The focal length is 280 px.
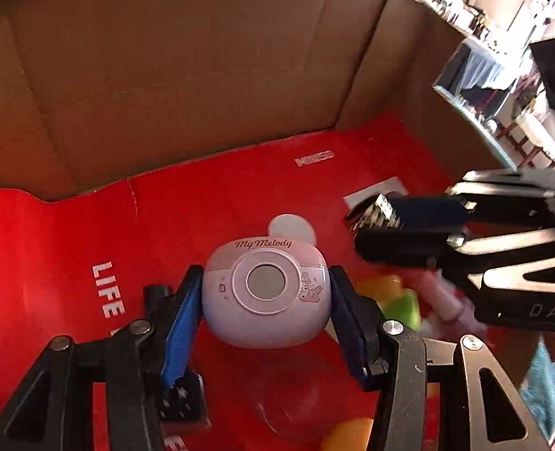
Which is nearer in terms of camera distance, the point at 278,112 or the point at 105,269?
the point at 105,269

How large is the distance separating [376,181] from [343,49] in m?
0.111

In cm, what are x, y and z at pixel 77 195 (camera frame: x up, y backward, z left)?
(1.7, -15.3, 13.3)

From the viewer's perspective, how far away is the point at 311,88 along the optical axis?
18.2 cm

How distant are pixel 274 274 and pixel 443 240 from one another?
0.072m

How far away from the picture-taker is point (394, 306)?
5.27 inches

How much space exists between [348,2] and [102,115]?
0.512 feet

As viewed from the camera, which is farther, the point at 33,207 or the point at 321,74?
the point at 321,74

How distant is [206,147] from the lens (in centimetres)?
18.7

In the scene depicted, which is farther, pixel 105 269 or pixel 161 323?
pixel 105 269

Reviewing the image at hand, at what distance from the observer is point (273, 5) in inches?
4.41

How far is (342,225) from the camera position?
0.195 m

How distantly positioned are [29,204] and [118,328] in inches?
3.75

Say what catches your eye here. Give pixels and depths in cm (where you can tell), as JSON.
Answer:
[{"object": "cardboard box", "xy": [176, 59], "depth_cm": 11.7}, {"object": "clear dome", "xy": [295, 403]}, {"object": "studded block", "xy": [377, 214], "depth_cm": 13.0}]

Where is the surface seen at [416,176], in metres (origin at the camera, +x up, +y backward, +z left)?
(0.042, -0.235, -0.128)

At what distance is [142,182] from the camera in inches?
6.71

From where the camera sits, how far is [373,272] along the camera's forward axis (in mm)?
183

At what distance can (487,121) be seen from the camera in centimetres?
162.9
